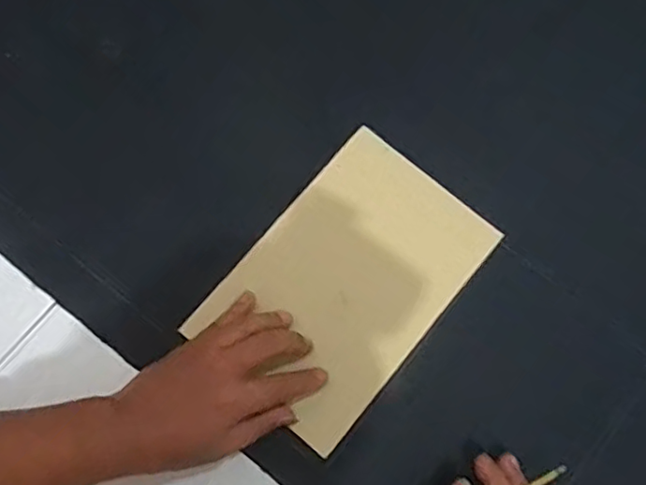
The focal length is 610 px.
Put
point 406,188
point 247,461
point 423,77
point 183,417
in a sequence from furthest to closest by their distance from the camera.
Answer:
point 423,77 → point 406,188 → point 247,461 → point 183,417

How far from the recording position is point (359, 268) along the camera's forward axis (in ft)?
1.64

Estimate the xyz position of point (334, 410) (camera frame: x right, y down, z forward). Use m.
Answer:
(0.009, 0.129, 0.470)

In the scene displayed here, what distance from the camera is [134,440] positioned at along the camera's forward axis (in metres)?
0.39

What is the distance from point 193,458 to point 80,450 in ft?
0.29

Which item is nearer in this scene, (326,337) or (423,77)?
(326,337)

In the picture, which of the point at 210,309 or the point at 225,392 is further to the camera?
the point at 210,309

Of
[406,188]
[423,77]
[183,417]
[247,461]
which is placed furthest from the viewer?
[423,77]

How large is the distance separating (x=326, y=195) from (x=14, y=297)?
262 millimetres

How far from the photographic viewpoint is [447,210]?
0.51m

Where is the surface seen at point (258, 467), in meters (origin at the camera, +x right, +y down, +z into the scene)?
(-0.049, 0.170, 0.464)

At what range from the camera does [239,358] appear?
433 millimetres

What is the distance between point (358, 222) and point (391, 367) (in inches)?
4.73

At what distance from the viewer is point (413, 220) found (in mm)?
513

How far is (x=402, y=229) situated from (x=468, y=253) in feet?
0.19

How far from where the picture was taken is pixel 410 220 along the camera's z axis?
51.3cm

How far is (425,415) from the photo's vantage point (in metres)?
0.48

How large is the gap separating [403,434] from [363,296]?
11.1 centimetres

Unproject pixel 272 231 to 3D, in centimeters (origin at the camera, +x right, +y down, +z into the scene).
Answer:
(-4.1, -0.9, 50.2)

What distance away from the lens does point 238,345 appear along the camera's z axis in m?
0.44

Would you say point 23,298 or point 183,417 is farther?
point 23,298

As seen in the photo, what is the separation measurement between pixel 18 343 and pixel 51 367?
0.03 metres

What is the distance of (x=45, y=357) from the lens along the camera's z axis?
478mm
